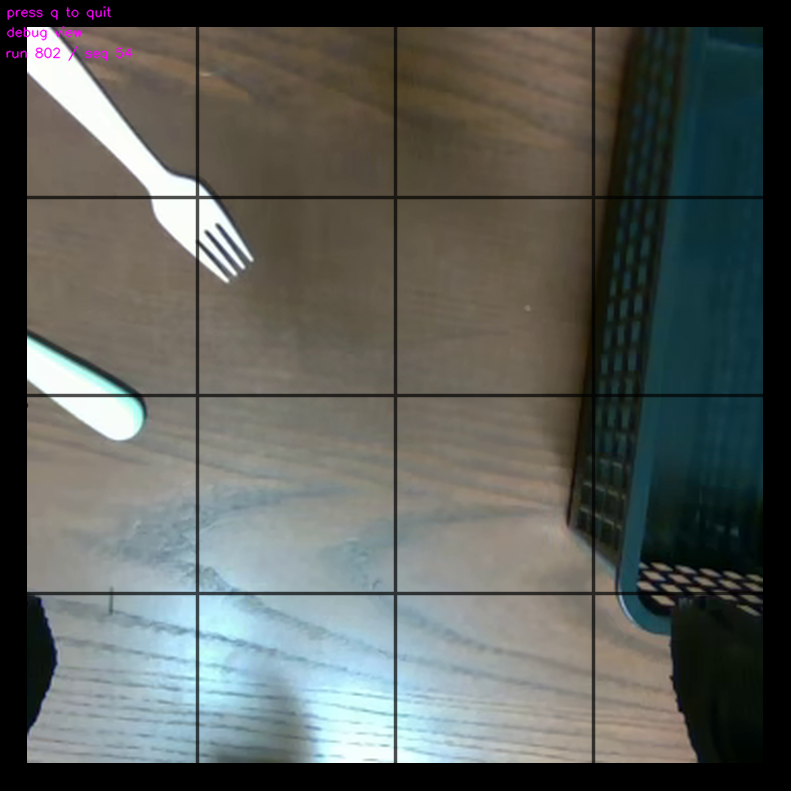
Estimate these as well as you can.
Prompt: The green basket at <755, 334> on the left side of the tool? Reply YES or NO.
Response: NO.

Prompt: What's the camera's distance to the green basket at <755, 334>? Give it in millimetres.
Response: Roughly 337 millimeters from the viewpoint.

